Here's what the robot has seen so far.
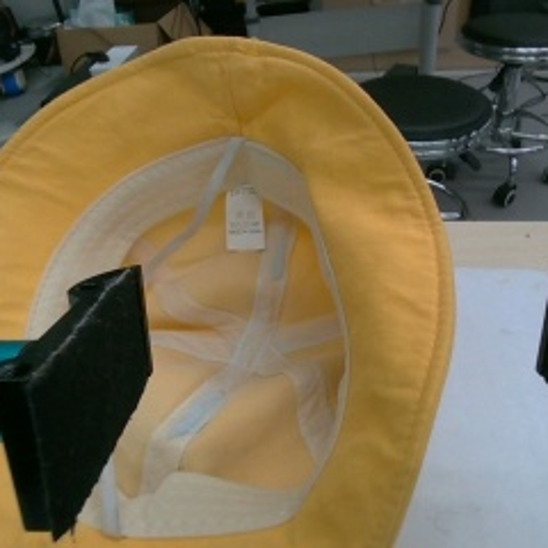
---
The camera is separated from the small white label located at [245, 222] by 25.0 centimeters.
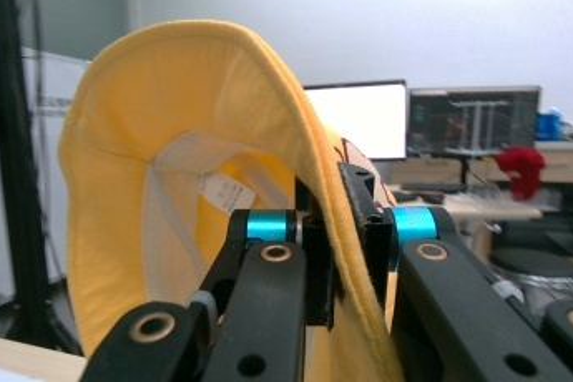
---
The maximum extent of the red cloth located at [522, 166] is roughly 18.6 centimeters.
